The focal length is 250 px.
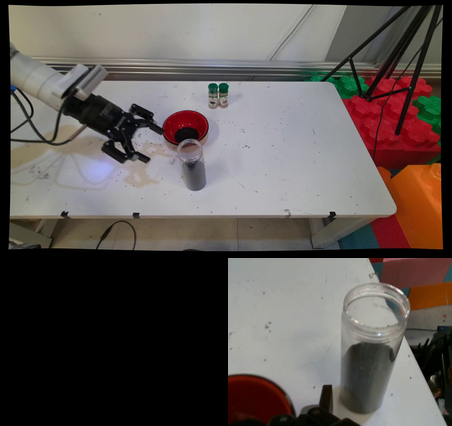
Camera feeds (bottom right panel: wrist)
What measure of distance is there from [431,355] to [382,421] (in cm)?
48.6

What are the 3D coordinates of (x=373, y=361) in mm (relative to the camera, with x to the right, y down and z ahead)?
(33, 19, 248)

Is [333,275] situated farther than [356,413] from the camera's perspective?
Yes

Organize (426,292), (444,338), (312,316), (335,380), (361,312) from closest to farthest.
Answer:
(361,312), (335,380), (312,316), (444,338), (426,292)

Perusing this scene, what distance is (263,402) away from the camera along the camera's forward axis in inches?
13.25

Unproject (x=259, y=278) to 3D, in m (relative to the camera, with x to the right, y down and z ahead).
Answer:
(-0.169, -0.133, 0.540)

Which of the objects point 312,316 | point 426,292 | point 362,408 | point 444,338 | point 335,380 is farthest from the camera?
point 426,292

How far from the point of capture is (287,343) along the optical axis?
43.3 cm

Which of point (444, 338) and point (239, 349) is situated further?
point (444, 338)

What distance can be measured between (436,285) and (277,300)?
867 mm

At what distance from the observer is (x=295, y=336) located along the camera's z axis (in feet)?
1.453

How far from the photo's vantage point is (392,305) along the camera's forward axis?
248 mm

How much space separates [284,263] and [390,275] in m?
0.572

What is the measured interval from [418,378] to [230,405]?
0.888 feet

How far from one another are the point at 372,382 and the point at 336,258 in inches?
15.22

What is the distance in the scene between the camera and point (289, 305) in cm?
49.1

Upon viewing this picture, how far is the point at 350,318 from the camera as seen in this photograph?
0.725 ft

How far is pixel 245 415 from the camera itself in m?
0.349

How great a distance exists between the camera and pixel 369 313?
253 mm

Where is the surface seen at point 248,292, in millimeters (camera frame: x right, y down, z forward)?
(-183, -100, 514)

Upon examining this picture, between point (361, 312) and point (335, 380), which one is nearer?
point (361, 312)

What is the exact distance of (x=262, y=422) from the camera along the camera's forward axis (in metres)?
0.346

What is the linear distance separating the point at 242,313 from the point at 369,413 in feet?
0.979
